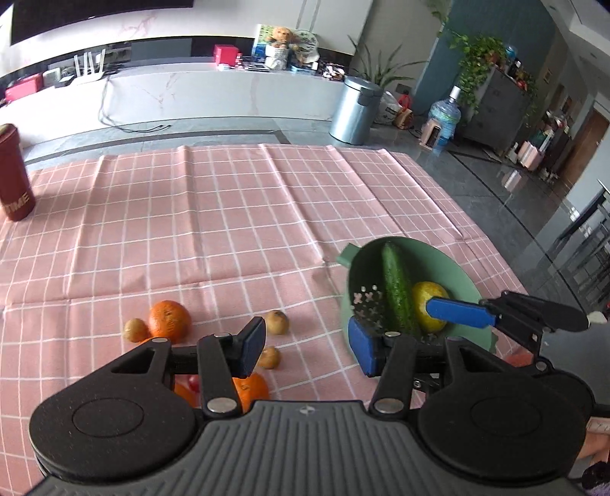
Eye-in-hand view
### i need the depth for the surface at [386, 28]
159.1 centimeters

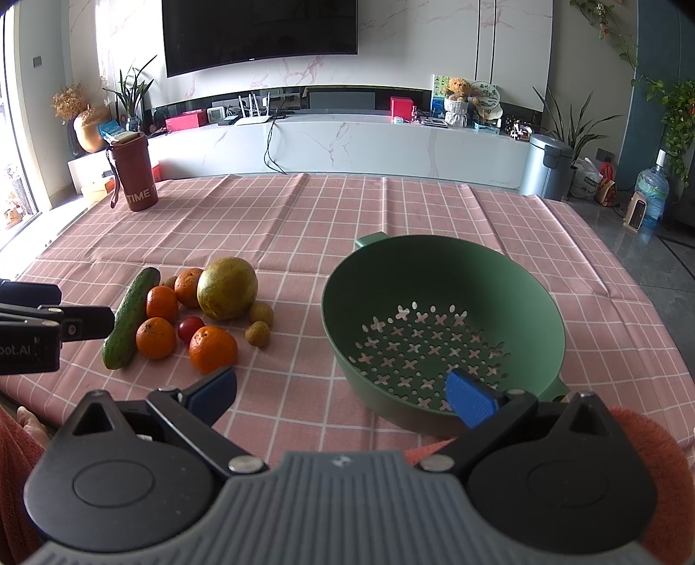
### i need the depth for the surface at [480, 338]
31.1 centimeters

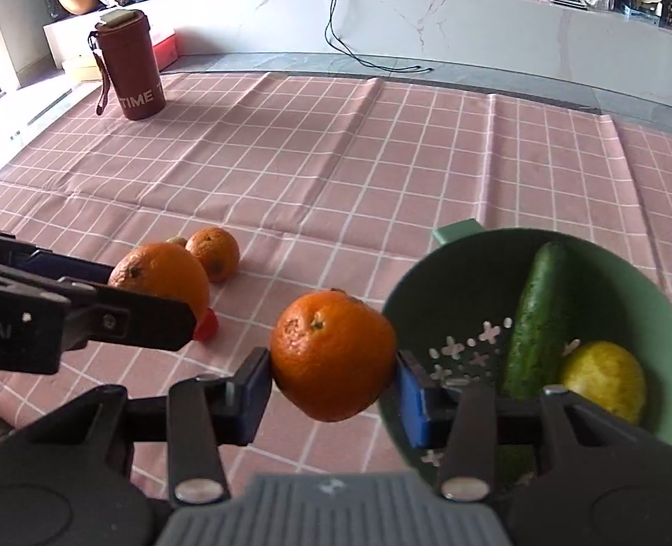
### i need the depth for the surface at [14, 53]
195.9 centimeters

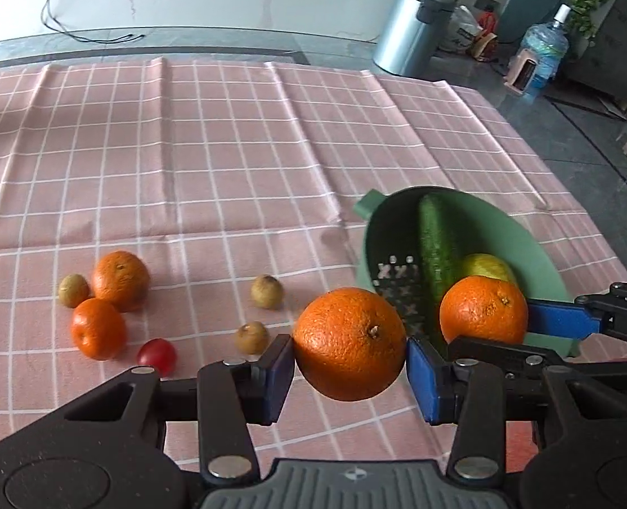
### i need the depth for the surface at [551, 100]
214.9 centimeters

